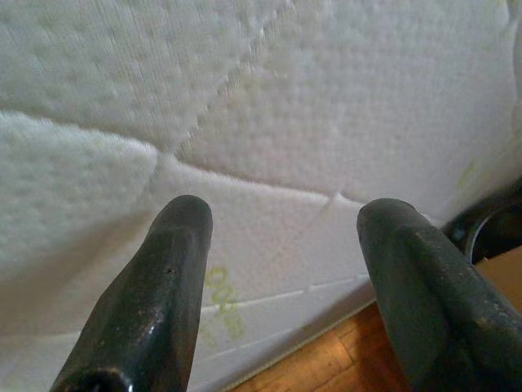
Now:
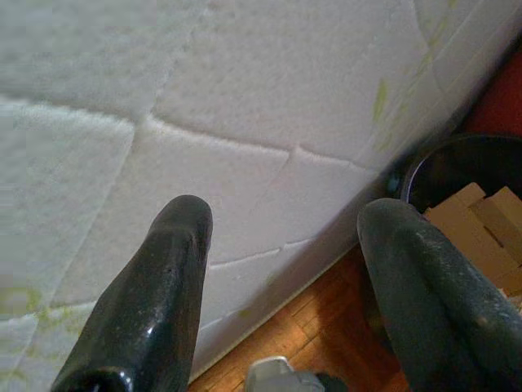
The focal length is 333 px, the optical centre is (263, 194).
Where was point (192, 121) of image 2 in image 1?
[362, 188]
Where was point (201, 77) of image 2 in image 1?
[379, 166]
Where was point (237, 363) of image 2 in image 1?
[285, 373]
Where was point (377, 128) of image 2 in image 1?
[458, 190]
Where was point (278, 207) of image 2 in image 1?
hidden
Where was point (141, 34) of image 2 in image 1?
[368, 148]
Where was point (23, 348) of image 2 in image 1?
[206, 319]
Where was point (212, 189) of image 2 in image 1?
[347, 228]
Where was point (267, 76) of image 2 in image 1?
[410, 162]
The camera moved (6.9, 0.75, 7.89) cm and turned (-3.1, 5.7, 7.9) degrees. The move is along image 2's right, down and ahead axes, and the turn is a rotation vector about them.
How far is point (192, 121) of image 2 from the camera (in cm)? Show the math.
In image 1: (362, 188)
Lens distortion: small
With the camera's turn undone = (362, 188) rotated by (3.1, -5.7, -7.9) degrees = (324, 159)
Shift in x = 324 - 192 = 132 px
Pixels from centre = 324 - 263 = 61 px
Depth = (focal length * move right - pixels from centre * move ahead) / shift = (333 * 6.9 - 61 * 7.89) / 132 = (2297.7 - 481.29) / 132 = 1816.41 / 132 = 13.8 cm
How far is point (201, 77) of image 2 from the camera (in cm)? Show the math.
In image 1: (379, 166)
Lens distortion: small
With the camera's turn undone = (379, 166) rotated by (3.1, -5.7, -7.9) degrees = (338, 136)
Shift in x = 338 - 201 = 137 px
Pixels from centre = 338 - 263 = 75 px
Depth = (focal length * move right - pixels from centre * move ahead) / shift = (333 * 6.9 - 75 * 7.89) / 137 = (2297.7 - 591.75) / 137 = 1705.95 / 137 = 12.5 cm
